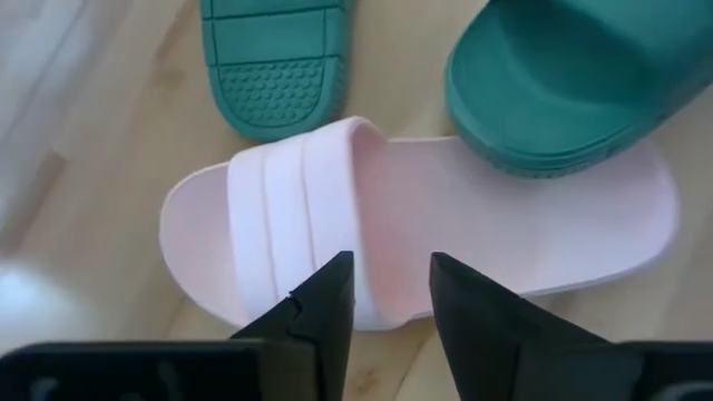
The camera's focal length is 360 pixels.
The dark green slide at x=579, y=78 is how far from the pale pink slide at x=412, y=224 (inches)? 4.1 inches
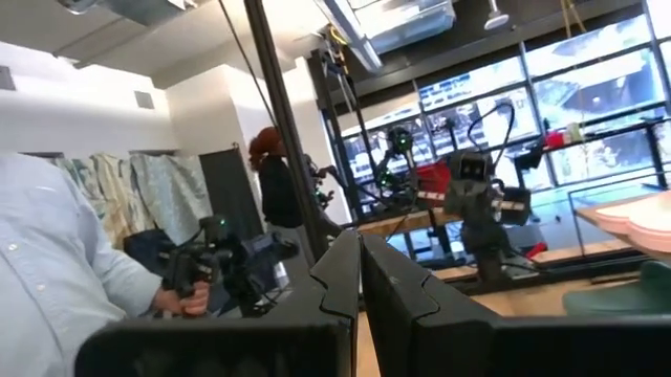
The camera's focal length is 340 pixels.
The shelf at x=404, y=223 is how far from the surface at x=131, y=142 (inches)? 128.5 inches
